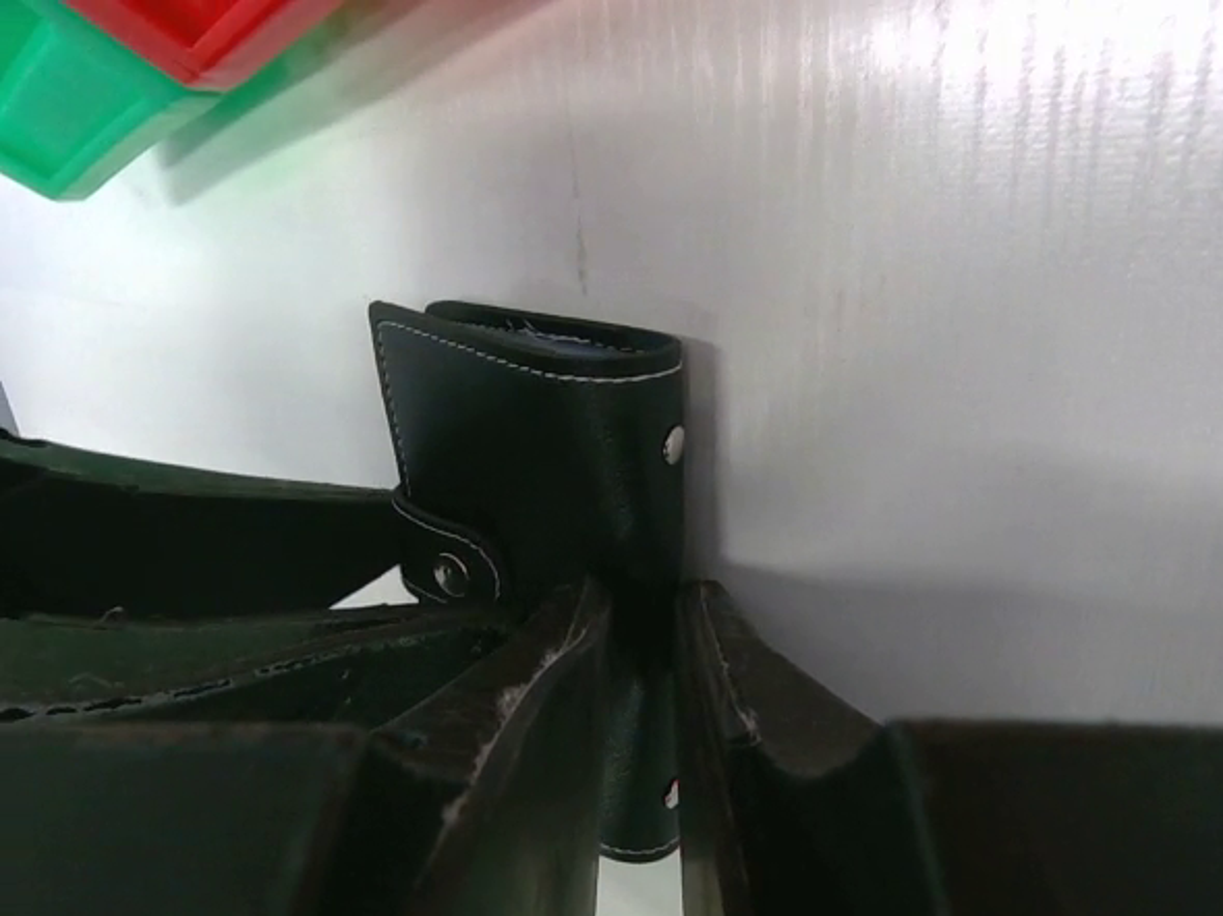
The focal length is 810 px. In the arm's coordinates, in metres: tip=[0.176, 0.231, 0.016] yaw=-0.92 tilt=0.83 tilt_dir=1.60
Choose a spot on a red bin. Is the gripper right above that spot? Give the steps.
Red bin: pixel (210, 42)
Where the gripper would land: (675, 581)
Offset right in the picture ~ -0.080 m
Offset up in the picture ~ 0.093 m
Picture right, in the arm's axes = (cos(yaw), sin(yaw)) = (cos(-0.92), sin(-0.92)) = (0.606, -0.796)
Picture up, in the arm's axes = (-sin(yaw), cos(yaw)) = (0.796, 0.606)
Move = offset right * picture right + offset up * picture up = -0.080 * (0.606, -0.796) + 0.093 * (0.796, 0.606) = (0.026, 0.120) m
Target = tip + move = (0.176, 0.231) + (0.026, 0.120) = (0.202, 0.351) m
Distance to move = sqrt(0.026**2 + 0.120**2) = 0.123 m
Lined up (within 0.02 m)? 0.123 >= 0.02, so no
